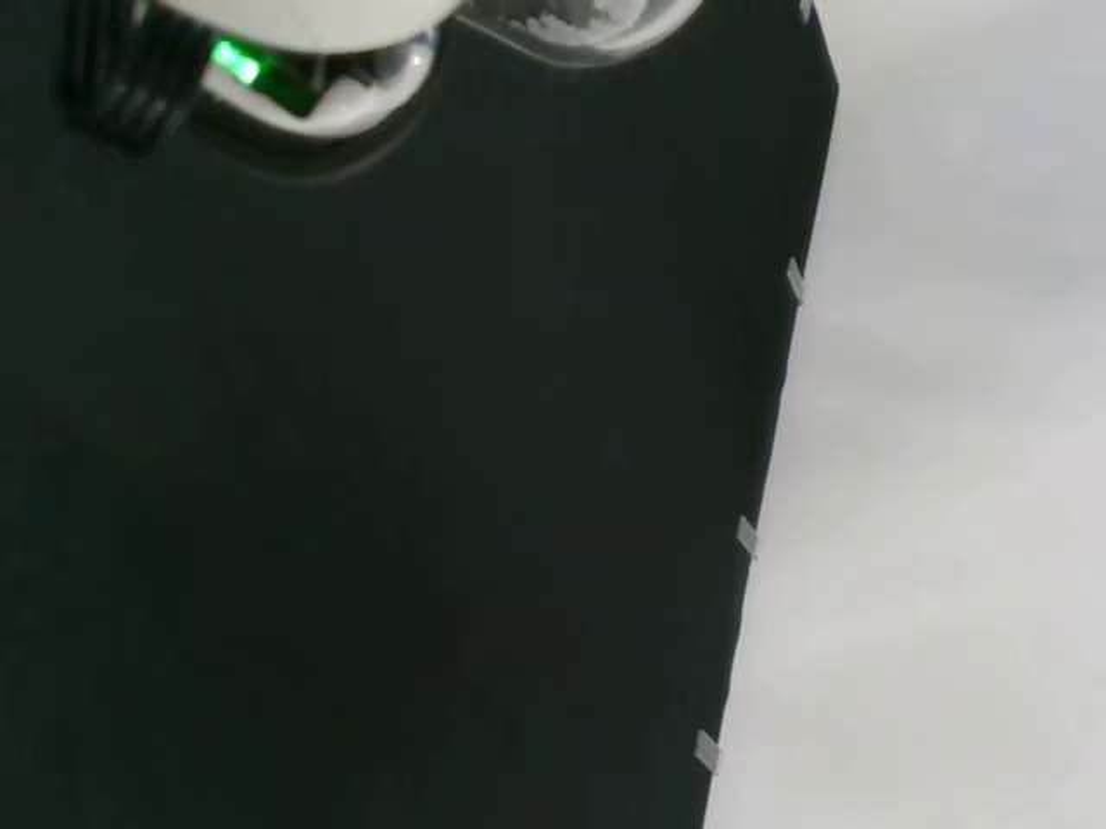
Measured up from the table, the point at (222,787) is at 0mm.
